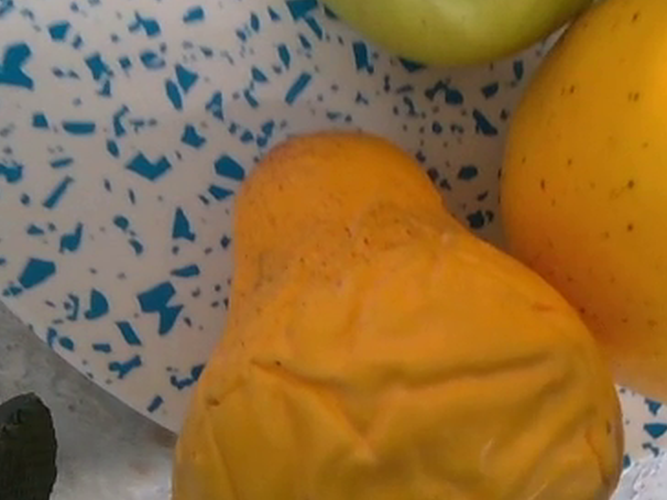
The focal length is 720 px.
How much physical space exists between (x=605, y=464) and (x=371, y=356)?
3.1 cm

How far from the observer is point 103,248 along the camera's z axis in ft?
0.46

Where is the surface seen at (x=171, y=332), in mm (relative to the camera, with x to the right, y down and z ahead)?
(-31, 16, 142)

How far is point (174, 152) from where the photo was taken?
0.14 metres

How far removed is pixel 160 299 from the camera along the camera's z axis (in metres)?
0.14

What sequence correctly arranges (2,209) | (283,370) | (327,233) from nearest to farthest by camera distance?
(283,370)
(327,233)
(2,209)

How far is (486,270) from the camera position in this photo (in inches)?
3.48

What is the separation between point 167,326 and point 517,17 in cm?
8.6

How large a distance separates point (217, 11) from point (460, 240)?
7.9 centimetres

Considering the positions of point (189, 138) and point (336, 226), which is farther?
point (189, 138)

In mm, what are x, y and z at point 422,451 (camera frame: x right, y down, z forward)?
(9, 20, 75)

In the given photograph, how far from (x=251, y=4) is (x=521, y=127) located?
2.42 inches

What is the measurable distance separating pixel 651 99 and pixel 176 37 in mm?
91

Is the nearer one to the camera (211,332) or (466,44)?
(466,44)

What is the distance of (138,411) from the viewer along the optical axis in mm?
141

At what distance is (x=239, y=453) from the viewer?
0.263 ft

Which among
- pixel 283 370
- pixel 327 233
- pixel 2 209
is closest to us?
pixel 283 370

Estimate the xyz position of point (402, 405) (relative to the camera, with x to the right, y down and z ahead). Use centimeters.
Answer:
(0.7, 1.6, 7.6)

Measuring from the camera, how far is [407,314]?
0.08 metres

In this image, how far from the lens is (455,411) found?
3.02 inches

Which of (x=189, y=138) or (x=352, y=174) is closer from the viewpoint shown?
(x=352, y=174)

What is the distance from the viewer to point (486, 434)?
3.03 inches

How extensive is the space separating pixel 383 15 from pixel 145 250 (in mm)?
65
